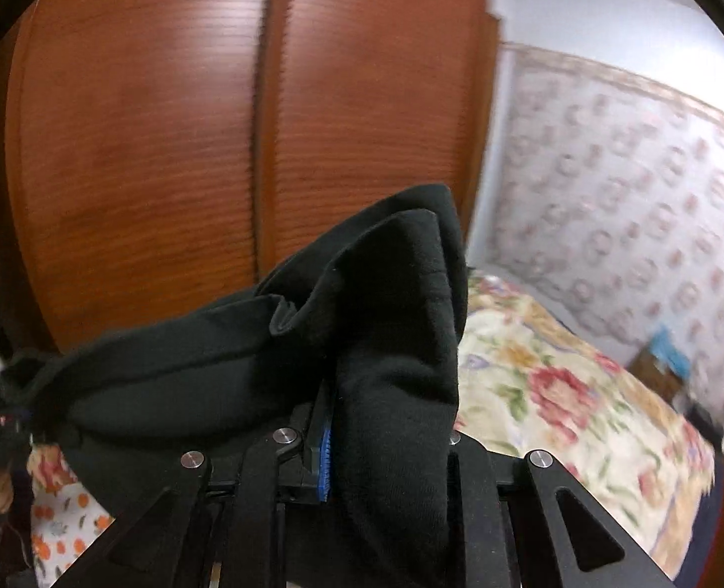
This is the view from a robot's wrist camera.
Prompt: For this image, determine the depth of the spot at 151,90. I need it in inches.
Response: 16.3 in.

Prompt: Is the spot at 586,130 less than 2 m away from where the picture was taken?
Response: Yes.

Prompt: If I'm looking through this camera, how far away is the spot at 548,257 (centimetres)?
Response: 162.9 cm.

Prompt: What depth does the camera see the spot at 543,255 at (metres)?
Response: 1.652 m.

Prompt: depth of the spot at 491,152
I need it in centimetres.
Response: 176.1 cm.

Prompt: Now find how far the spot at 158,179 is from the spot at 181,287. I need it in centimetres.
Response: 27.7 cm.

